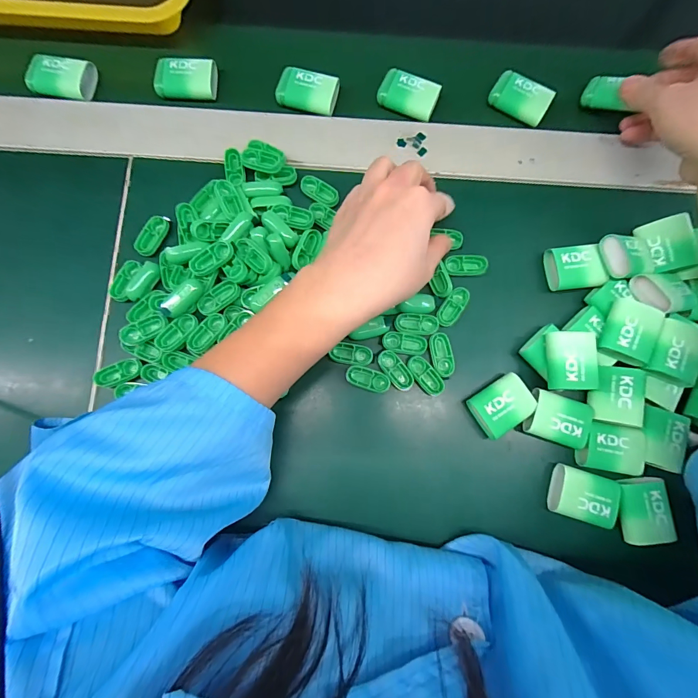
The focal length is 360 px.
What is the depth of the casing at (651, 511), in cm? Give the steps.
Endpoints: (648, 477), (648, 546)
Real span ≈ 5.0 cm
Span in the image = 546 - 477 = 69 px
Distance from the camera = focal length · real span / span in the image = 360 · 5.0 / 69 = 26.1 cm
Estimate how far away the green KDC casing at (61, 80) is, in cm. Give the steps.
Endpoints: (25, 73), (98, 82)
Real span ≈ 6.4 cm
Span in the image = √((98 - 25)² + (82 - 73)²) = 74 px
Distance from the camera = focal length · real span / span in the image = 360 · 6.4 / 74 = 31.1 cm
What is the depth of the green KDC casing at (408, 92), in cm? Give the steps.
Endpoints: (379, 85), (435, 106)
Real span ≈ 5.3 cm
Span in the image = √((435 - 379)² + (106 - 85)²) = 60 px
Distance from the camera = focal length · real span / span in the image = 360 · 5.3 / 60 = 31.8 cm
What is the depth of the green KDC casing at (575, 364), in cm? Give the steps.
Endpoints: (572, 331), (572, 390)
Real span ≈ 4.3 cm
Span in the image = 390 - 331 = 59 px
Distance from the camera = focal length · real span / span in the image = 360 · 4.3 / 59 = 26.2 cm
